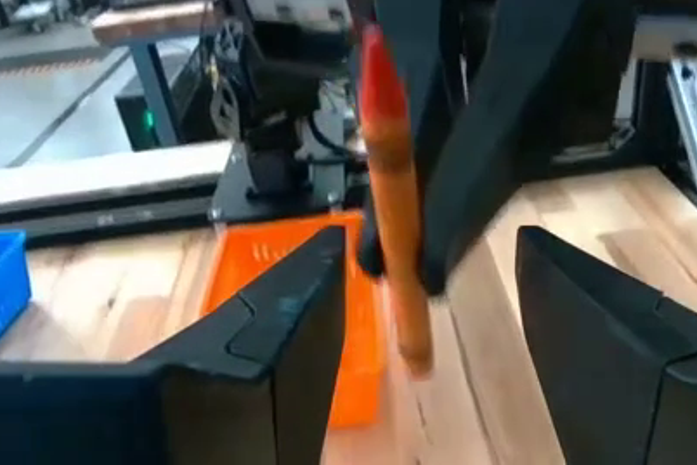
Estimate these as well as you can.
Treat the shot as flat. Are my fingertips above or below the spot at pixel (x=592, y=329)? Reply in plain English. In the shot, the fingertips are above the spot at pixel (x=592, y=329).
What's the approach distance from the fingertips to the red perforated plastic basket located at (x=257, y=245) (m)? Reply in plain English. The approach-axis offset between the TCP and the red perforated plastic basket located at (x=257, y=245) is 0.279 metres.
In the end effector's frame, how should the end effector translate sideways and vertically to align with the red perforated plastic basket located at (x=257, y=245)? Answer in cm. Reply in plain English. To center the red perforated plastic basket located at (x=257, y=245) on the tool axis, the gripper moves 10.9 centimetres left and 15.2 centimetres down.
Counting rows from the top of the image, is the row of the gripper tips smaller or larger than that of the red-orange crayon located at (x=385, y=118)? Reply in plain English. The row number is larger for the gripper tips.
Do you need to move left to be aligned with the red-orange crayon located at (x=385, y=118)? yep
